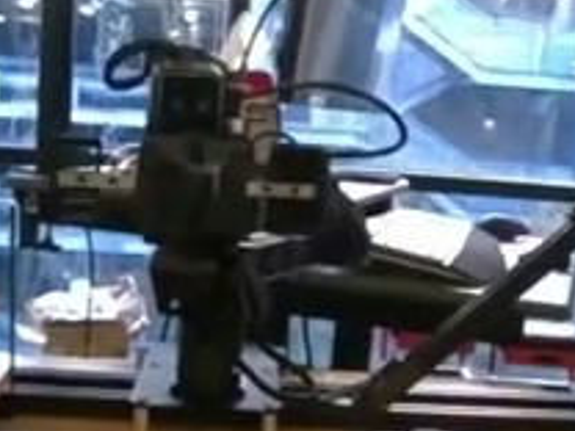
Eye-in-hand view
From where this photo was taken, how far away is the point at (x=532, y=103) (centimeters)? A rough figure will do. ~280 centimeters.
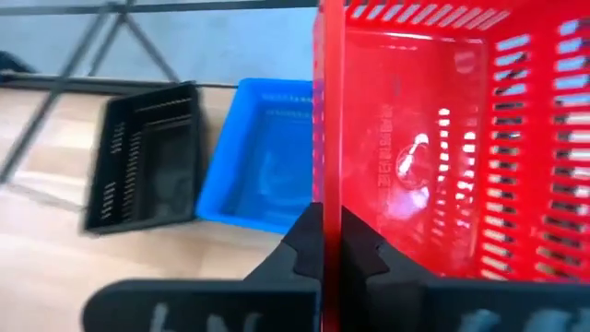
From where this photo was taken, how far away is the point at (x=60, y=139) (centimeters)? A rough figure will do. ~49 centimeters.
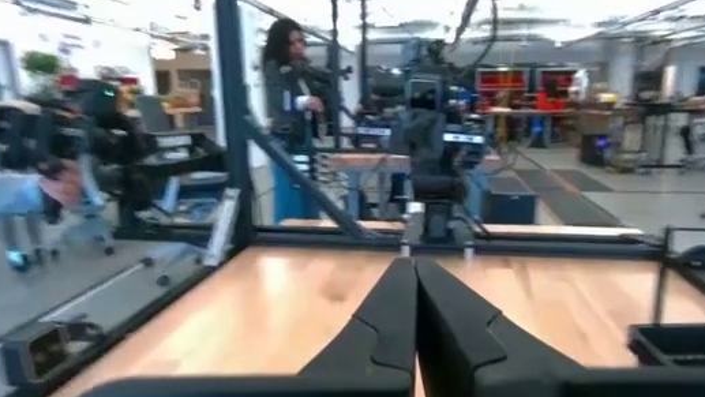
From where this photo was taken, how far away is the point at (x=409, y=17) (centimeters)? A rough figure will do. ~455 centimeters.
